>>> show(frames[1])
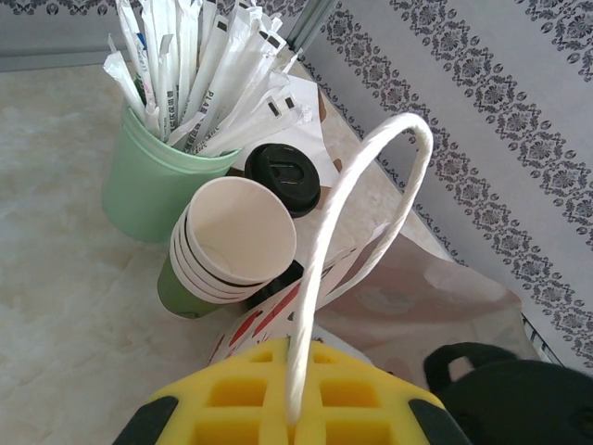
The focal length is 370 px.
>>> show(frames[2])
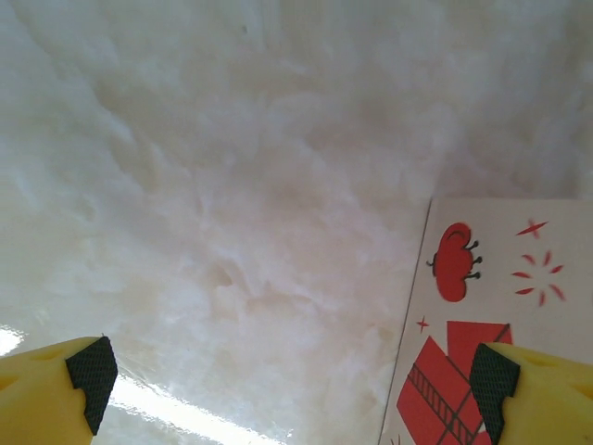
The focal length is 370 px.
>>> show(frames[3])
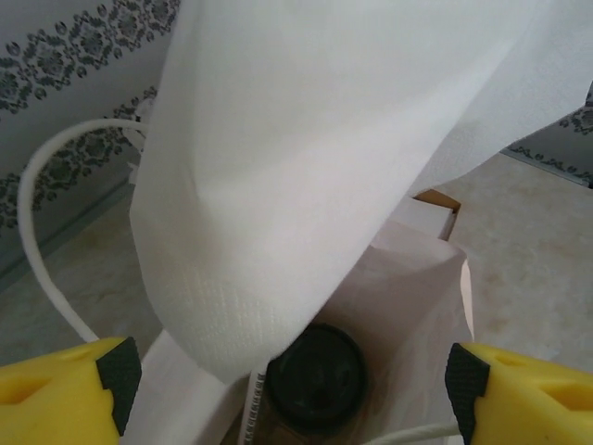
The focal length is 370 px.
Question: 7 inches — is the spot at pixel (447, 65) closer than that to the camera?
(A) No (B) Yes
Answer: (B)

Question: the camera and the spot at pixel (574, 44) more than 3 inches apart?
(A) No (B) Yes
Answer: (B)

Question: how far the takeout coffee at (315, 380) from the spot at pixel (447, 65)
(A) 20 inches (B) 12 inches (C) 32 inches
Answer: (B)

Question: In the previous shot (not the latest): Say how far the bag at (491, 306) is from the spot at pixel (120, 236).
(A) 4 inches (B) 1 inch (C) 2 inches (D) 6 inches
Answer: (D)

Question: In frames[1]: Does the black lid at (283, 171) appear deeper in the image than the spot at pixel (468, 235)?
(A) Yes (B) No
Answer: (B)

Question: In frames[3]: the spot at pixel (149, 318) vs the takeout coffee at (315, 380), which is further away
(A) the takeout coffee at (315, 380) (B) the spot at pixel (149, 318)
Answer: (B)

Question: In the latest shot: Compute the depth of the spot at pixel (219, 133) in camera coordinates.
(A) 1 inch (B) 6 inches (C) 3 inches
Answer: (C)

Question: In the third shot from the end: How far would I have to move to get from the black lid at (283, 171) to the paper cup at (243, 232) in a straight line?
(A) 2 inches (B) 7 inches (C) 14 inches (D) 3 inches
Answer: (D)

